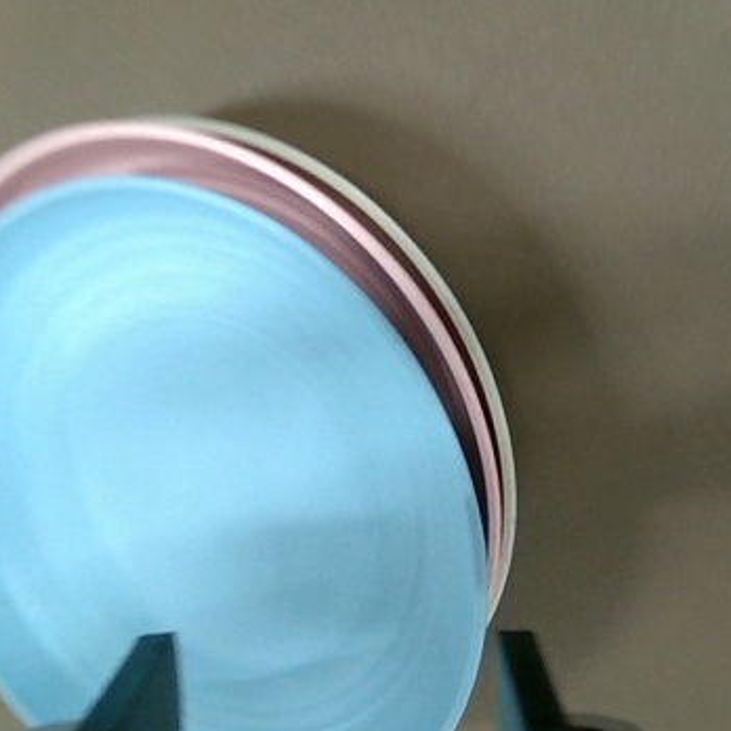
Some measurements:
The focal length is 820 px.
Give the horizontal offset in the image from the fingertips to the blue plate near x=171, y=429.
left 5.5 centimeters

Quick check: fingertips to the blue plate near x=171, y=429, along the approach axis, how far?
9.1 centimeters

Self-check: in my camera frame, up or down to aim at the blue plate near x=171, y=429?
up

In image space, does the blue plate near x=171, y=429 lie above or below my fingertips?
above

